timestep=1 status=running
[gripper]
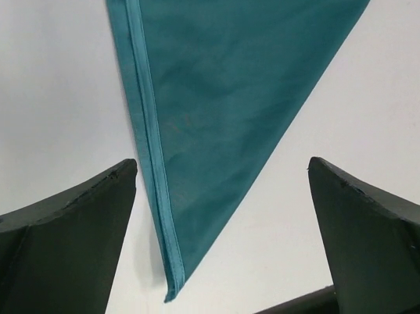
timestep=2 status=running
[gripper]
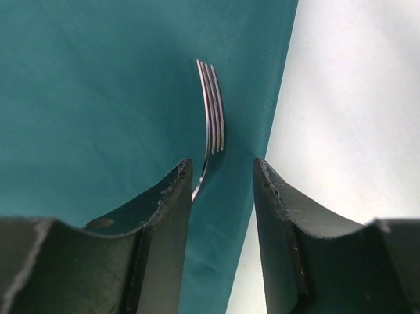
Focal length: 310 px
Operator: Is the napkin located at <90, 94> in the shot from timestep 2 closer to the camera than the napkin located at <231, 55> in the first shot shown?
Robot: Yes.
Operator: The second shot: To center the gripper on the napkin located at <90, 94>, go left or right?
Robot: Left.
